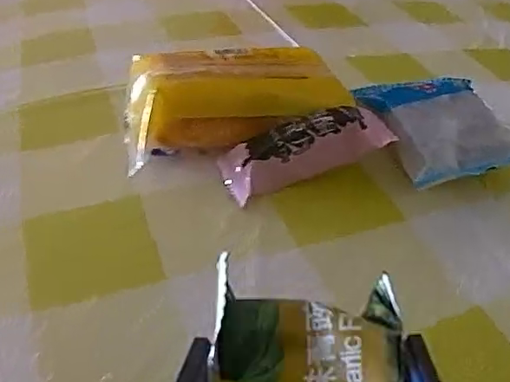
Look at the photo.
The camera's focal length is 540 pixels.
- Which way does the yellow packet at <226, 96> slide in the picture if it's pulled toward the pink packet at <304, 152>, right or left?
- Right.
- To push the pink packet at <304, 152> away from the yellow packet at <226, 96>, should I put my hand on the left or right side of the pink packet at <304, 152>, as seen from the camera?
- Left.
